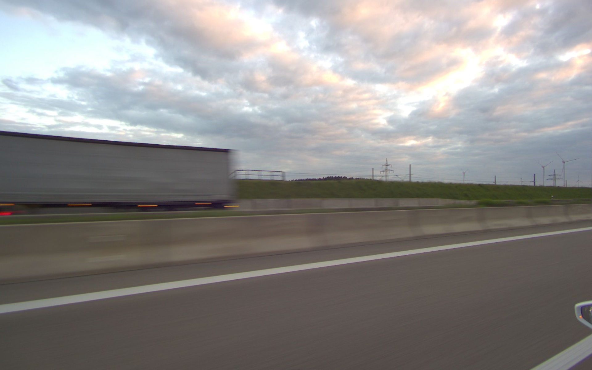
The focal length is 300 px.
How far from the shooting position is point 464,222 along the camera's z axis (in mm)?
10214

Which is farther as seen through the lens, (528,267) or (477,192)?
(477,192)

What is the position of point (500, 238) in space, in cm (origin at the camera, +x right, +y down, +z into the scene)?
(592, 144, 889)

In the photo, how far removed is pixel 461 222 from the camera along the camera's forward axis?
33.3ft

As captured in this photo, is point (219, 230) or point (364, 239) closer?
point (219, 230)

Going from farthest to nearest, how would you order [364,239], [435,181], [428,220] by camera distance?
1. [435,181]
2. [428,220]
3. [364,239]

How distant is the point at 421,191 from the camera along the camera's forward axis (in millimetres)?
43022

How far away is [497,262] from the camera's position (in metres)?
6.02

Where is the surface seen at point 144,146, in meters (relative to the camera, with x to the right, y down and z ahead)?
(-8.11, -2.08, 16.05)

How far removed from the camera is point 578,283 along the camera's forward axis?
4795 millimetres

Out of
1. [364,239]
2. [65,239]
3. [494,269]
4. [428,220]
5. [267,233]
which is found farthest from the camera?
[428,220]

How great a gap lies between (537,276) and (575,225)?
10460mm

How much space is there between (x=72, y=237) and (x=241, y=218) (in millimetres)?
2870

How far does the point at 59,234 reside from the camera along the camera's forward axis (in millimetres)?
4871

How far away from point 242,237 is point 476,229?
8180 mm

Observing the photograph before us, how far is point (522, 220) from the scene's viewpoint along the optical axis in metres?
12.1

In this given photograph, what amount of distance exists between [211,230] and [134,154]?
12.1 m

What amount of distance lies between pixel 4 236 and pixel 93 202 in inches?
481

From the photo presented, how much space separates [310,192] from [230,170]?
16486mm

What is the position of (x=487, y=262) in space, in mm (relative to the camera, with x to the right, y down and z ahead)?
(3757, 1440, 6041)

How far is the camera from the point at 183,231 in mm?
5827

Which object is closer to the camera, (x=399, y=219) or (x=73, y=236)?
(x=73, y=236)

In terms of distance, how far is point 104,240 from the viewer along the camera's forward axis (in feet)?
16.9
